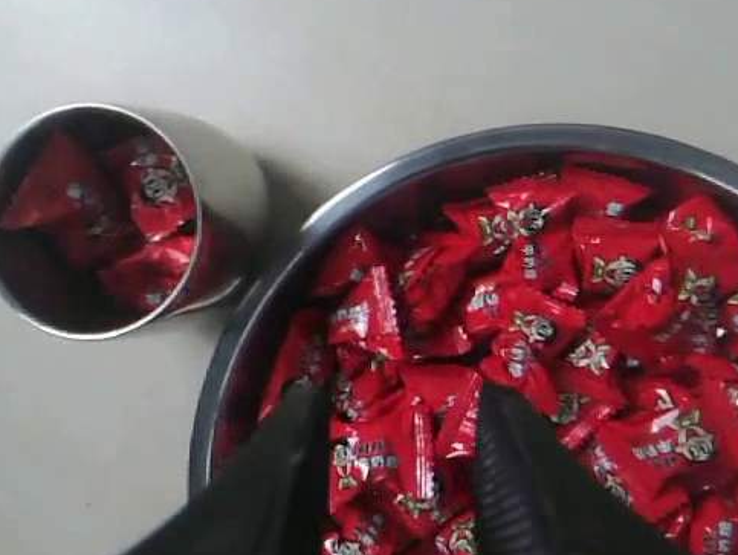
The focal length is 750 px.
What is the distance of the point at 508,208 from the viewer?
240mm

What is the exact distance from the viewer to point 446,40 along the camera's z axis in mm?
266

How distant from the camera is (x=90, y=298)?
23.9 centimetres

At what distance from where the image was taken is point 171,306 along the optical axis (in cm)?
21.3

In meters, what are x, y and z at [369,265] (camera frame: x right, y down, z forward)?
(0.000, -0.004, 0.250)

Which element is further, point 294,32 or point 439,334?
point 294,32

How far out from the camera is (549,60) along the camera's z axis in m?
0.260

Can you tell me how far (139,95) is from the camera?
0.289m

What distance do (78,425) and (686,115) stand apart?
0.253 metres

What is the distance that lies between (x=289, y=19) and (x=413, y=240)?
9.5 centimetres

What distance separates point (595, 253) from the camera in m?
0.236

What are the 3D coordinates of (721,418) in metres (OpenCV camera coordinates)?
(0.108, 0.043, 0.229)

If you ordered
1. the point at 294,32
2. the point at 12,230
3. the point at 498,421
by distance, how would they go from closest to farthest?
the point at 498,421, the point at 12,230, the point at 294,32

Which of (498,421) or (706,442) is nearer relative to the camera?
(498,421)

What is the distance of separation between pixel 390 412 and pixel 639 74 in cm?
14.5

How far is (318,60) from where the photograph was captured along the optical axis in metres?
0.276

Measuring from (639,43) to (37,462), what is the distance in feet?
0.901

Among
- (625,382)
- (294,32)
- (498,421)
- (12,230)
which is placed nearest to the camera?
(498,421)

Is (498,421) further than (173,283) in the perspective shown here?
No

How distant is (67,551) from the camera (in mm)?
306

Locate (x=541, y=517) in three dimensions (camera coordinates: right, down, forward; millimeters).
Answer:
(18, 25, 80)

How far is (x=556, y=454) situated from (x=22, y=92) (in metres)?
0.275

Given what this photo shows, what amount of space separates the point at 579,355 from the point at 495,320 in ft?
0.095
